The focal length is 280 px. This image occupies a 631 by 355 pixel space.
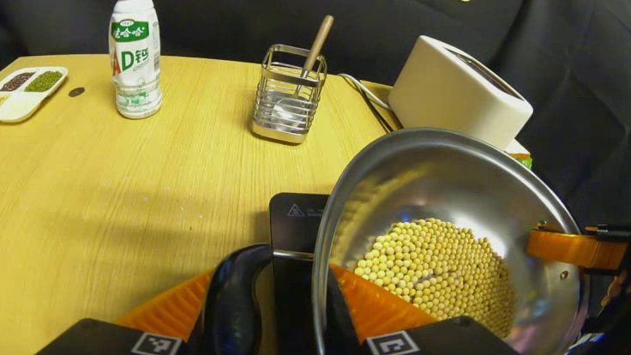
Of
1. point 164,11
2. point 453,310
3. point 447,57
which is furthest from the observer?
point 164,11

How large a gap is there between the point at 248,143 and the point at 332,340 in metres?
0.28

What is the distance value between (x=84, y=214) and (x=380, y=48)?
714mm

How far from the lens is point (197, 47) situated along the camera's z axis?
19.68 inches

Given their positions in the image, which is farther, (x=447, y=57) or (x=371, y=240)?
(x=447, y=57)

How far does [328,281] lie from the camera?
0.12 m

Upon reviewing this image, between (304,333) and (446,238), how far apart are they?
0.15 metres

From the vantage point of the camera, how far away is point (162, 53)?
48.1 cm

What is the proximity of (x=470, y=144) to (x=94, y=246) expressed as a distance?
347 millimetres

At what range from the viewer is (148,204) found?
8.91 inches

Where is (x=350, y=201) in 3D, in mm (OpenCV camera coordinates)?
(22, 17, 171)

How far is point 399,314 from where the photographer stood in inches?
3.71

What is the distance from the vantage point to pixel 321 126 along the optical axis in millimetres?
389

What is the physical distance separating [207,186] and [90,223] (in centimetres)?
12.9

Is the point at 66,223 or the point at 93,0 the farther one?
the point at 93,0

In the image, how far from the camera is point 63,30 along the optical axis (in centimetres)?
31.5

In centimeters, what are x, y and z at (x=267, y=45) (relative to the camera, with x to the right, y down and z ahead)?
(-10.0, -33.6, 54.6)

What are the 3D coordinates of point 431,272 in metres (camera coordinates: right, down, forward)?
(0.095, 0.087, 0.195)

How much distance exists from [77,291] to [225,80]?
41.2 cm

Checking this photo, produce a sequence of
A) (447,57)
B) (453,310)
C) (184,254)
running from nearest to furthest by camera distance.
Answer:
(453,310) < (184,254) < (447,57)

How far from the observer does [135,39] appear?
215 mm

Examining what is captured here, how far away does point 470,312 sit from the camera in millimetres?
170
